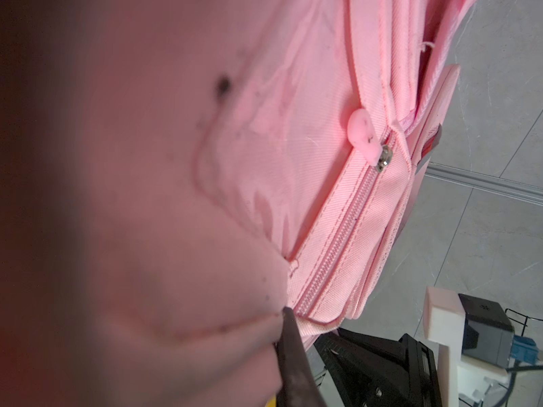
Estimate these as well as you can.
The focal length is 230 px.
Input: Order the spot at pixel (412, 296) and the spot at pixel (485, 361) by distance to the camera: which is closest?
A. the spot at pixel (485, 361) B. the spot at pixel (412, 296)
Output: A. the spot at pixel (485, 361)
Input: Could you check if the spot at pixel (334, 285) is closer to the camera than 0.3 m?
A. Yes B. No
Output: A. Yes
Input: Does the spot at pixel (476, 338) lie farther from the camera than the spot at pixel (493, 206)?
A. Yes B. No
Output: B. No
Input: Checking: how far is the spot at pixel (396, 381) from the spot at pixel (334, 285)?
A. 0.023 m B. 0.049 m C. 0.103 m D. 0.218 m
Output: C. 0.103 m
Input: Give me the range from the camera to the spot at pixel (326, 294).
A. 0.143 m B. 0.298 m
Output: A. 0.143 m
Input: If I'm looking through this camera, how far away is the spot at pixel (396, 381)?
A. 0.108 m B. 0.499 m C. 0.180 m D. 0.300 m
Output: C. 0.180 m
